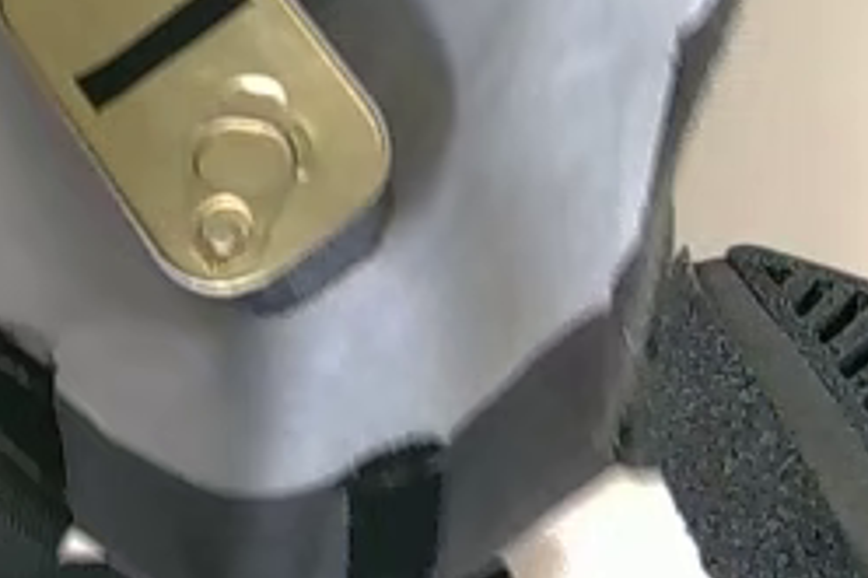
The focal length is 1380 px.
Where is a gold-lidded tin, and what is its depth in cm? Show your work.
Position in the image: (218, 110)
Endpoints: (95, 162), (300, 8)
Size in the image = sqrt((300 - 95)**2 + (162 - 8)**2) = 256 px
Actual size ~ 5.5 cm
Distance from the camera = focal length * actual size / size in the image = 1380 * 5.5 / 256 = 29.6 cm
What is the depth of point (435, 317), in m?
0.32
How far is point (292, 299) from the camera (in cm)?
32.5
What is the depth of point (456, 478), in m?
0.27
